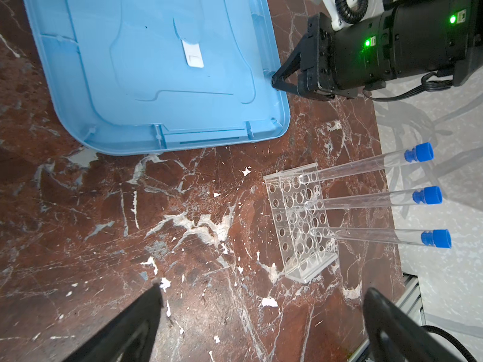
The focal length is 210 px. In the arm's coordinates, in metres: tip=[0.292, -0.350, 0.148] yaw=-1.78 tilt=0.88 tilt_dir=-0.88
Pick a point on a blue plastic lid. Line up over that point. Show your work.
Blue plastic lid: at (436, 237)
Going straight down, the gripper lands at: (173, 260)
Offset right in the picture: about 0.192 m
Offset up in the picture: about 0.020 m
Picture right, in the arm's axes = (cos(yaw), sin(yaw)) = (cos(-1.78), sin(-1.78)) = (-0.208, -0.978)
Picture up, in the arm's axes = (-sin(yaw), cos(yaw)) = (0.978, -0.208)
Move = offset right * picture right + offset up * picture up = 0.192 * (-0.208, -0.978) + 0.020 * (0.978, -0.208) = (-0.020, -0.192) m
Target = tip + move = (0.292, -0.350) + (-0.020, -0.192) = (0.272, -0.542) m
Distance to move = sqrt((-0.020)^2 + (-0.192)^2) = 0.193 m
Lined up before moving (within 0.02 m)? 0.193 >= 0.02, so no
